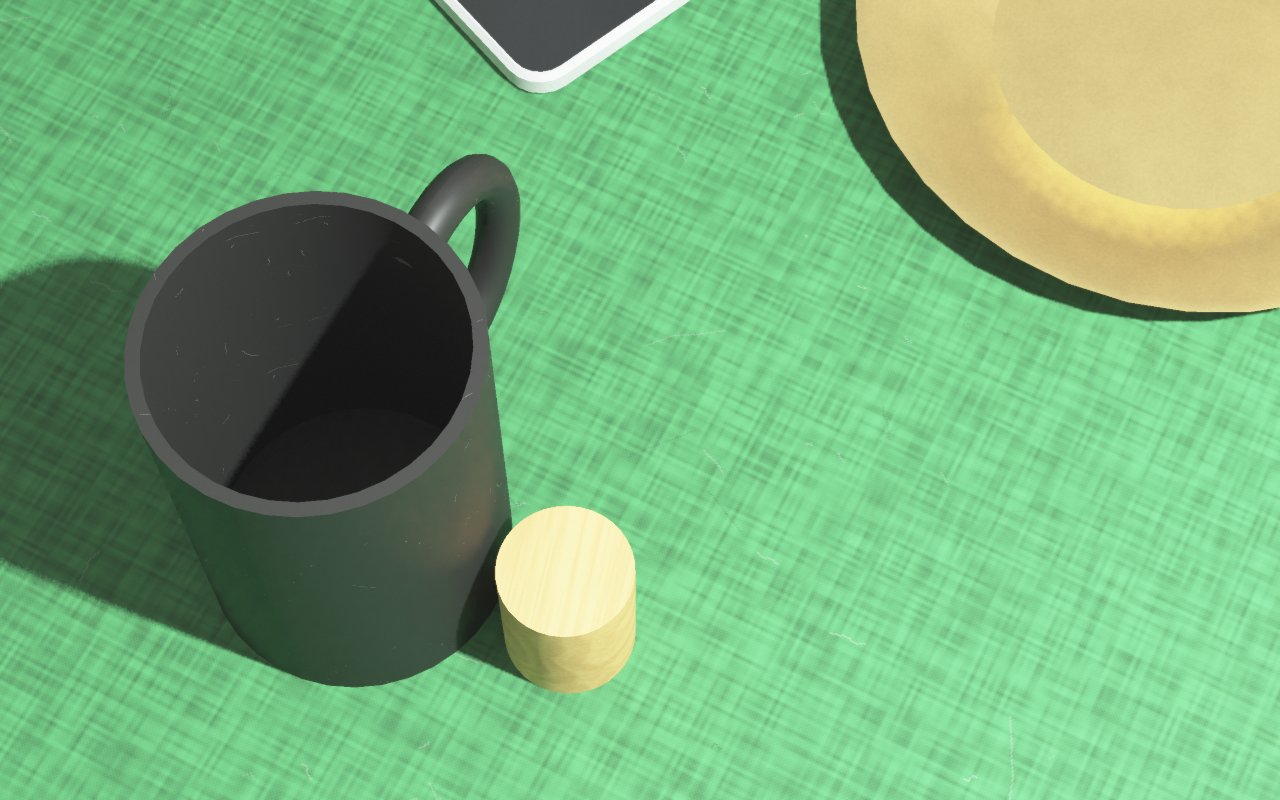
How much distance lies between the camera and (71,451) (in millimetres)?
559

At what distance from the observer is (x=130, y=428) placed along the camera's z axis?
0.562 meters

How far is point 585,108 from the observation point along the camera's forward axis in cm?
60.0

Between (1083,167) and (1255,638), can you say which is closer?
(1255,638)

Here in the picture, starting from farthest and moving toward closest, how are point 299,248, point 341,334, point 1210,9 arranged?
point 1210,9 → point 341,334 → point 299,248

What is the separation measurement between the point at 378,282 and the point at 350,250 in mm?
13

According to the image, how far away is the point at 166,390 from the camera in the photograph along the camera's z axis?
0.484m

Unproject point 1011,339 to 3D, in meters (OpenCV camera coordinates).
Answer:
(0.089, -0.014, 0.572)

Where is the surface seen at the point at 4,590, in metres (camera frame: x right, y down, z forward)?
(-0.145, 0.043, 0.544)

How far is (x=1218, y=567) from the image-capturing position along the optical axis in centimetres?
54.7

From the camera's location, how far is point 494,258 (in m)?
0.534

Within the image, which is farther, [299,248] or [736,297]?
[736,297]

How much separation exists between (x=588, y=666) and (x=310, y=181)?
0.150 meters

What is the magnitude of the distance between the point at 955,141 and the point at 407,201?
135 millimetres

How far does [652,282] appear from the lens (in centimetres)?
57.8

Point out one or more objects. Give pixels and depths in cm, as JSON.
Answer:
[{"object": "cylinder", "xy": [567, 598], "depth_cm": 50.4}]

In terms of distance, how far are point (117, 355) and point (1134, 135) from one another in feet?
0.833

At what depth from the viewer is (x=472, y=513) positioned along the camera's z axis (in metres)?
0.487
